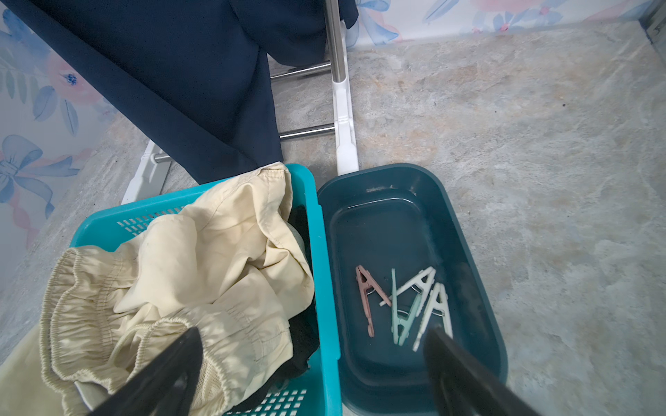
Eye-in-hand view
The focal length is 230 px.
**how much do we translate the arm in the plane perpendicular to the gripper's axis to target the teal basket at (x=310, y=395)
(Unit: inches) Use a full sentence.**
For the TCP to aim directly at the teal basket, the required in-plane correction is 0.4 inches to the left and 7.8 inches down.

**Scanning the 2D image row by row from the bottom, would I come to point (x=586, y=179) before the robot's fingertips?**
No.

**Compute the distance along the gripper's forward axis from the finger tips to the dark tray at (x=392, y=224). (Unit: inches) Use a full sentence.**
Along the gripper's pointing direction, the dark tray lies ahead of the fingertips by 9.1 inches.

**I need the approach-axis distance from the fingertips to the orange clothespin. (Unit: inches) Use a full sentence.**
In the gripper's forward direction, the gap from the tips to the orange clothespin measures 7.1 inches.

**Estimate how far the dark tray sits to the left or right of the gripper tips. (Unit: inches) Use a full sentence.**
The lateral shift required before the jaws line up with the dark tray is 4.1 inches to the right.

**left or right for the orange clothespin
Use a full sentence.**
The lateral correction needed for the orange clothespin is to the right.

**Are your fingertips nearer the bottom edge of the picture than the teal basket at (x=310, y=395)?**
No.

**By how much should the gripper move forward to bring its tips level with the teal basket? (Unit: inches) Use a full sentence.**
The approach depth from the fingertips to the teal basket is about 3.2 inches.

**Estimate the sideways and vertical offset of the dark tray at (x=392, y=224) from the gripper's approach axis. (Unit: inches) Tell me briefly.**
Go 4.1 inches to the right and 3.3 inches down.

